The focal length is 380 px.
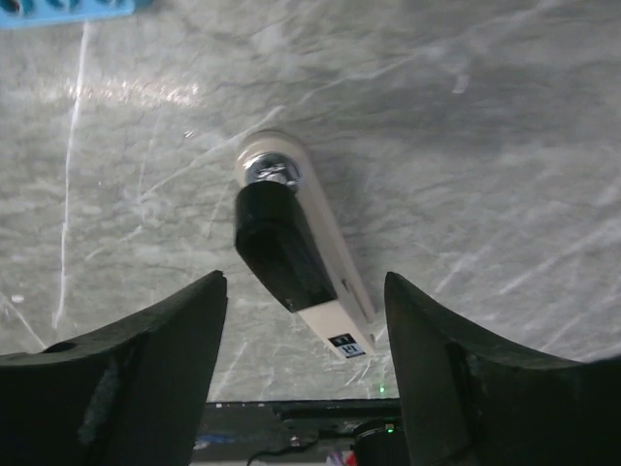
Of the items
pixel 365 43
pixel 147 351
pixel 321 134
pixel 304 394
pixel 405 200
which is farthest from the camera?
pixel 304 394

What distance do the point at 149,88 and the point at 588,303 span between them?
319mm

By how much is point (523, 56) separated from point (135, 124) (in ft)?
0.588

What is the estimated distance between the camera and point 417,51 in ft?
0.539

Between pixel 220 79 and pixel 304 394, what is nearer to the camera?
pixel 220 79

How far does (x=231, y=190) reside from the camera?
0.665 ft

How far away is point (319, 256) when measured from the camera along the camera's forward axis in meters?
0.166

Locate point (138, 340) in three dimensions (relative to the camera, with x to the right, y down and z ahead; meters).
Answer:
(-0.038, 0.023, 0.080)

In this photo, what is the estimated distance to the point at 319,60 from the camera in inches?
6.48

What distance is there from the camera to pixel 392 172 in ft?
0.659

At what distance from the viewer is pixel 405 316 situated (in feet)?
0.360

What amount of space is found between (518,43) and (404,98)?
2.08 inches

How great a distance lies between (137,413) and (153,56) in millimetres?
142

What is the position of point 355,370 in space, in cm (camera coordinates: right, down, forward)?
(3.1, 11.6, 31.6)

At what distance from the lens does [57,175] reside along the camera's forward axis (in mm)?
191

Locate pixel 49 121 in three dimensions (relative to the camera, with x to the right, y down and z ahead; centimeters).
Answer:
(-12.4, -5.0, 17.4)

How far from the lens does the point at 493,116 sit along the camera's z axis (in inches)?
7.26

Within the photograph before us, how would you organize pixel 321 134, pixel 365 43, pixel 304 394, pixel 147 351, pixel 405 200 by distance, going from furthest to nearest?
pixel 304 394, pixel 405 200, pixel 321 134, pixel 365 43, pixel 147 351

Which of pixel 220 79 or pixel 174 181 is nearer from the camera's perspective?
pixel 220 79

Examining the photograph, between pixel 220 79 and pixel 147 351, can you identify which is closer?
pixel 147 351

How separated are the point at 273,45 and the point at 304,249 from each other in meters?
0.087

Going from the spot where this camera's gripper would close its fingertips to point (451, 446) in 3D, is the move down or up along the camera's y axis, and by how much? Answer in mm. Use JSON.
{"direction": "down", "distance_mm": 23}

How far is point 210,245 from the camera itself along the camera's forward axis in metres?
0.225

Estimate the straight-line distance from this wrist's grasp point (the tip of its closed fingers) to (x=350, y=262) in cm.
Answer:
9.2

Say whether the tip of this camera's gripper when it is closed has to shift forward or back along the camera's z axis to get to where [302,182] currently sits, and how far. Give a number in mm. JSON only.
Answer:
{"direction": "forward", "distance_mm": 35}

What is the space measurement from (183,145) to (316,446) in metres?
0.341

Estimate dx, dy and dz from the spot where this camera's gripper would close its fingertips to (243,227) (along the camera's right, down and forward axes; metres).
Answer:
(-0.023, -0.020, -0.003)
